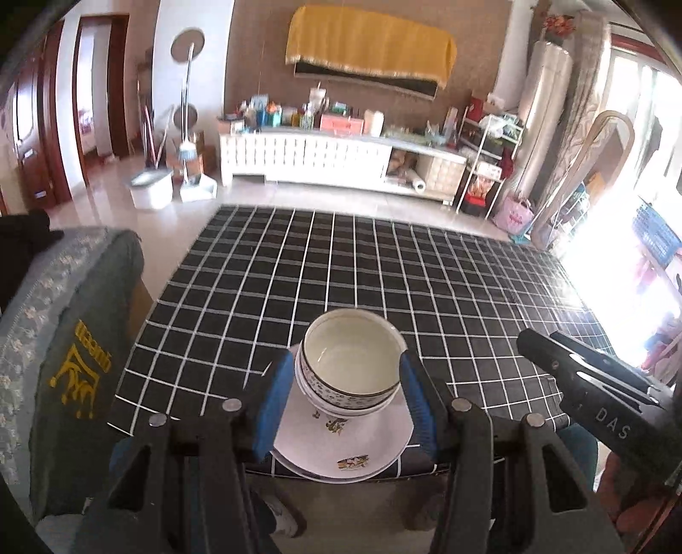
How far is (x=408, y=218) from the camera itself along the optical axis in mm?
1588

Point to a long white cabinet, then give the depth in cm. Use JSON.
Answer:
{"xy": [320, 162], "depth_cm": 156.8}

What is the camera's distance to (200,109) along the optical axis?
1429 mm

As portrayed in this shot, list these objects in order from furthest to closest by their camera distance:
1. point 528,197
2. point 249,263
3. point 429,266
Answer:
point 528,197 → point 429,266 → point 249,263

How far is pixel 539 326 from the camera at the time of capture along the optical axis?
45.5cm

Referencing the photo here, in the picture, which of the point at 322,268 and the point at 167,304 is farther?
the point at 322,268

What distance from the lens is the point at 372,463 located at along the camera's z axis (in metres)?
0.220

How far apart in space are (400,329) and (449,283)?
0.181 meters

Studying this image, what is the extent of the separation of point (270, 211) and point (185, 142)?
121.7cm

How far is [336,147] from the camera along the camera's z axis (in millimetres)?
1503

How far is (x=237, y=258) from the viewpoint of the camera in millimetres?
454

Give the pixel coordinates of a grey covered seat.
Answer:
(64, 341)

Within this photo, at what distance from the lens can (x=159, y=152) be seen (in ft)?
4.659

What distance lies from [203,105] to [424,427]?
7.347 ft

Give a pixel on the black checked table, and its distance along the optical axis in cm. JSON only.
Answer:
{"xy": [383, 277], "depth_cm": 48.0}

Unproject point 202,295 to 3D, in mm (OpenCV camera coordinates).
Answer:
(-230, 17, 378)

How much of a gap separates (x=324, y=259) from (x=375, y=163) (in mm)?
1375

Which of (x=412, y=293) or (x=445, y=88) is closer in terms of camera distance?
(x=412, y=293)

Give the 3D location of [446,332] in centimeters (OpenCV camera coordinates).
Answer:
(16.9, 7.8, 40.9)

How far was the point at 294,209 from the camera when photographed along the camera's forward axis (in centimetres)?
61.3

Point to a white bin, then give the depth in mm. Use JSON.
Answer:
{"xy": [151, 191], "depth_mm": 1167}
